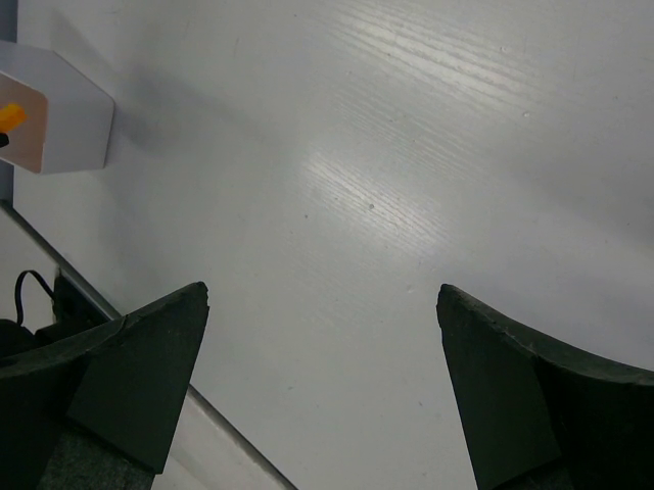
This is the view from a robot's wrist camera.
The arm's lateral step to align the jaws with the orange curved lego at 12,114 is 0.309 metres left.
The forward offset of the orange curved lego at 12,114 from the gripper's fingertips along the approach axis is 0.256 metres.
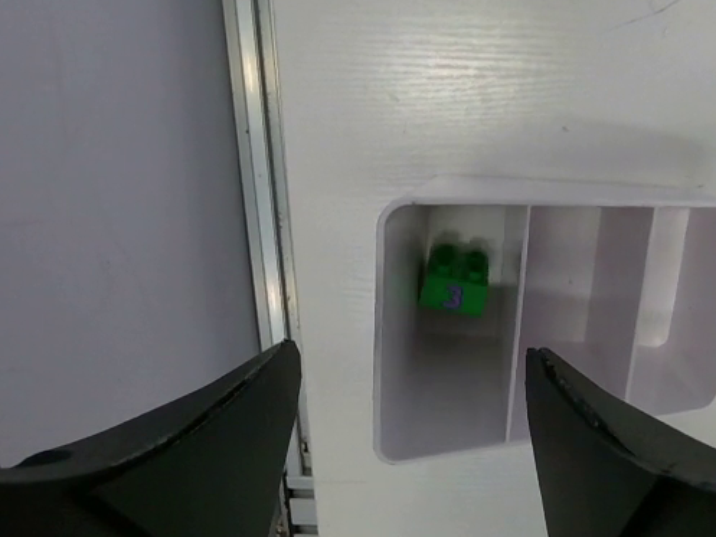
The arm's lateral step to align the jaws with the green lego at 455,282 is 0.016 metres right.
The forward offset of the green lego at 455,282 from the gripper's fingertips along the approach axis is 0.108 metres.
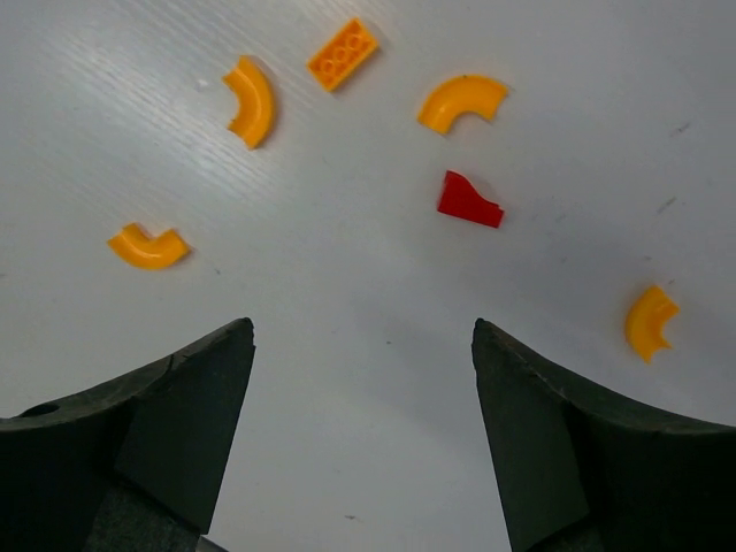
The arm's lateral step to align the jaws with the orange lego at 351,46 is 0.008 metres left.
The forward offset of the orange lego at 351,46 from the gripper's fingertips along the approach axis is 0.129 metres.
